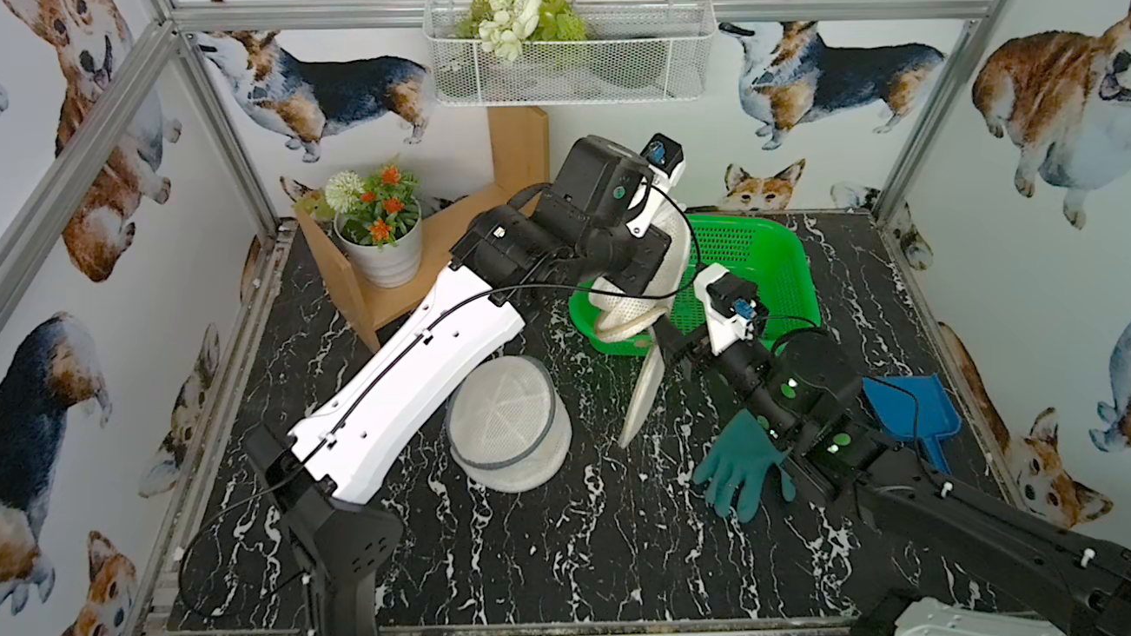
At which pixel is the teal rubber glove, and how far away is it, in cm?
(737, 463), 90.9 cm
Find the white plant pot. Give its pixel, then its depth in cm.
(386, 266), 98.9 cm
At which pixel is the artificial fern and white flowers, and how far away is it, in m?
(515, 7), 0.809 m
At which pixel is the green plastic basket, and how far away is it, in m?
(776, 263), 1.087 m
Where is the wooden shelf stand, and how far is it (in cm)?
(519, 163), 106.2 cm
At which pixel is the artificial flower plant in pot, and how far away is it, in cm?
(376, 216), 94.2 cm
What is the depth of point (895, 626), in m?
0.65
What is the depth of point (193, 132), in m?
1.03
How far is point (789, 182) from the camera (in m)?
1.24
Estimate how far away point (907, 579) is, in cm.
82.9
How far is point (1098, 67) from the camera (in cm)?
80.3
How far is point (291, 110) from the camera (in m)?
1.09
